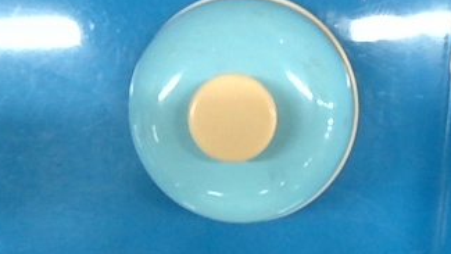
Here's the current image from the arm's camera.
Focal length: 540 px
Estimate the camera's range to the cream button at (x=232, y=118). 0.119 m from the camera.
What's the minimum gripper opening that fits around the cream button at (x=232, y=118)? Maybe 0.019 m.
